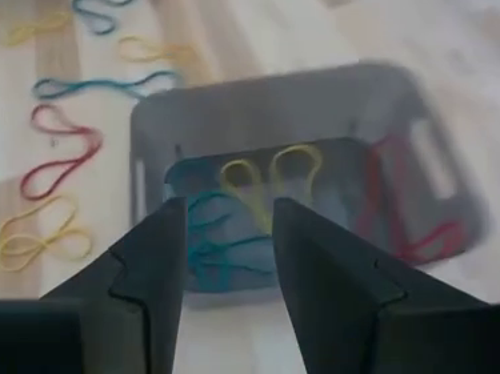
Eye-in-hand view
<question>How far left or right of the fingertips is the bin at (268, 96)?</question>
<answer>I'd say 1.8 inches to the right.</answer>
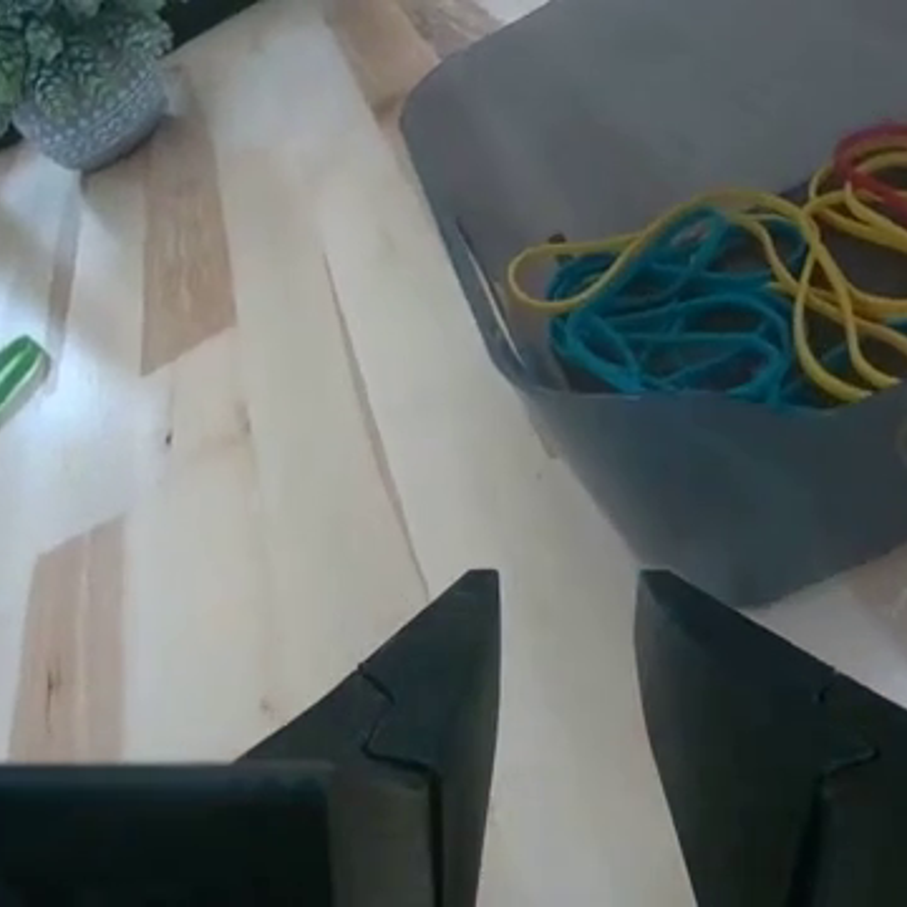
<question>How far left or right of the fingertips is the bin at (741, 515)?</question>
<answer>I'd say 1.3 inches to the right.</answer>
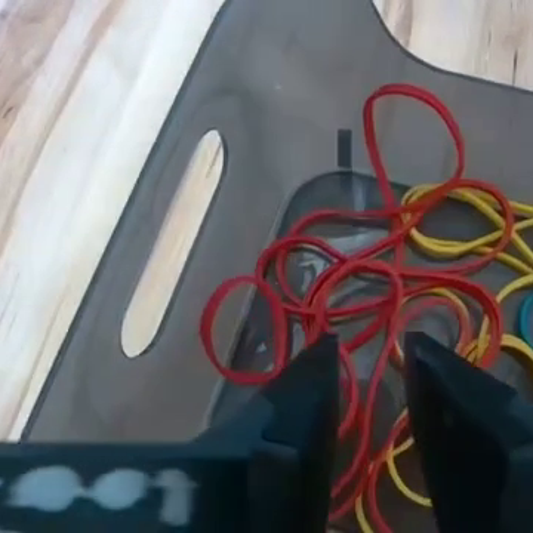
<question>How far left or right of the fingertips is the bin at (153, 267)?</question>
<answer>I'd say 3.0 inches to the left.</answer>
